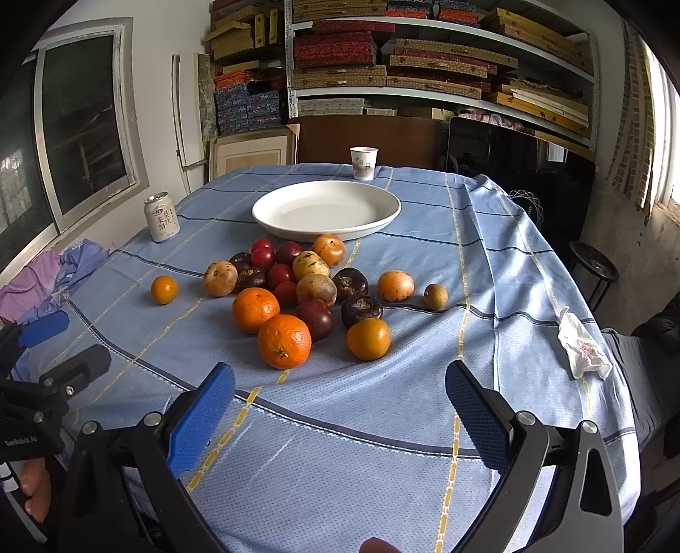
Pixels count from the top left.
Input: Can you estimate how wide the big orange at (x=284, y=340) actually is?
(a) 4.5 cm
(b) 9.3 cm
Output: (a)
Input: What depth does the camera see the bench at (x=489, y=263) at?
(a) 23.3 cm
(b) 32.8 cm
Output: (b)
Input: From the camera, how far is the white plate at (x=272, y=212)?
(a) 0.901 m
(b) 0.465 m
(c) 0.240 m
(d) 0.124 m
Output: (b)
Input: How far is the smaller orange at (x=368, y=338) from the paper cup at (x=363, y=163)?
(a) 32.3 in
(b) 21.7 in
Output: (b)
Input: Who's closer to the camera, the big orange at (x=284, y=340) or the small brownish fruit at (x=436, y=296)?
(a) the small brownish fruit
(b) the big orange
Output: (b)
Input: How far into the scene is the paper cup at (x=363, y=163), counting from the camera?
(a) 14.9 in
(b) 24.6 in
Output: (b)
